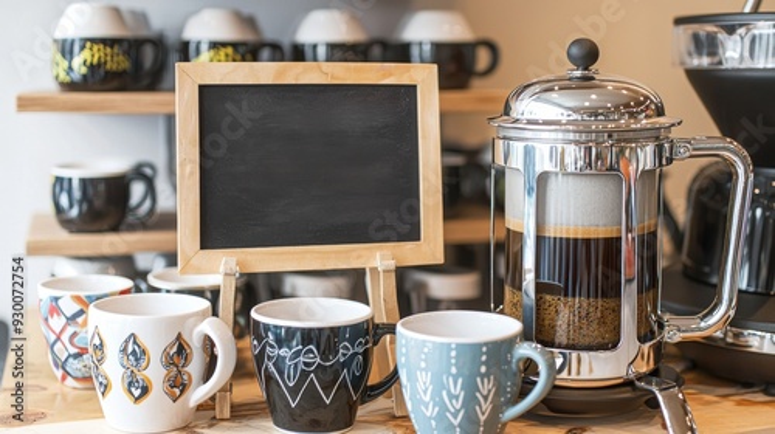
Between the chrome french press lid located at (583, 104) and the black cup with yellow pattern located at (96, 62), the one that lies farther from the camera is the black cup with yellow pattern.
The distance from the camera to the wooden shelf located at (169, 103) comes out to 4.6 feet.
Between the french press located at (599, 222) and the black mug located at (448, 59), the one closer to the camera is the french press.
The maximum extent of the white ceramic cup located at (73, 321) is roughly 0.3 feet.
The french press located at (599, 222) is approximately 0.6 feet in width.
